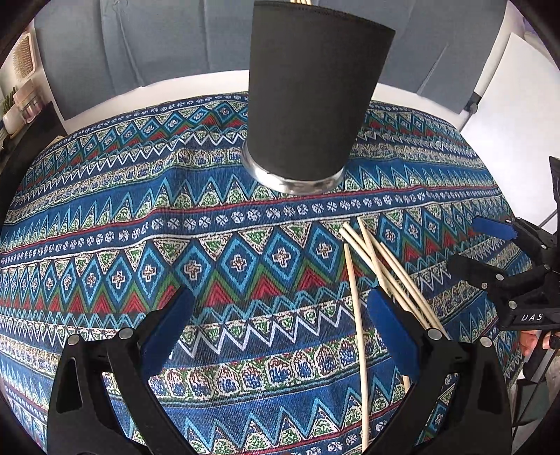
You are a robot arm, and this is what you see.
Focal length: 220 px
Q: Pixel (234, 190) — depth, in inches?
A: About 7.8in.
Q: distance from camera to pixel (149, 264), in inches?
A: It's roughly 5.9in from the lens.
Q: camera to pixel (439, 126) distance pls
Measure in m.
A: Around 0.354m.
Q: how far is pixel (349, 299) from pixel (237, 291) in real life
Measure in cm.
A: 8.8cm
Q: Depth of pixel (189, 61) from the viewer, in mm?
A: Pixel (189, 61) sits about 294mm away.
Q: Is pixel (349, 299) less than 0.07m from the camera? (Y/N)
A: N
